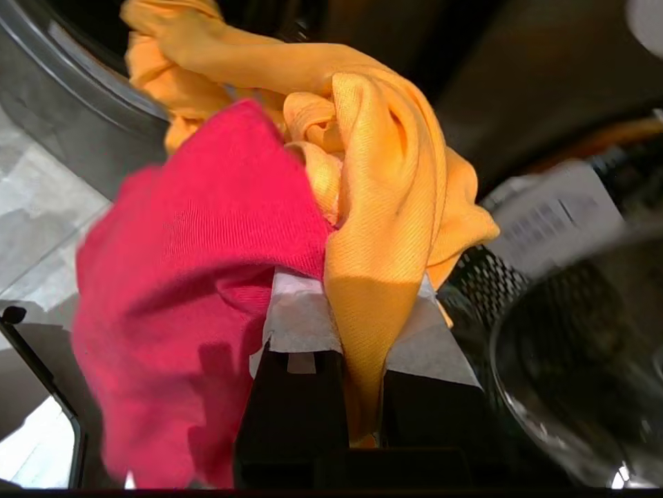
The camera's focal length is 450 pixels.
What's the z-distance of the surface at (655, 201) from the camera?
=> 396 millimetres.
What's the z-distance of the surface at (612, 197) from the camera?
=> 409 millimetres.
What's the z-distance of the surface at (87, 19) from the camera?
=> 531 millimetres.
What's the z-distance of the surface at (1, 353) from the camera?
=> 491 millimetres.
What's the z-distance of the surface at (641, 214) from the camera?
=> 410 millimetres.
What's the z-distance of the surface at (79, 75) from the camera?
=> 579 millimetres.
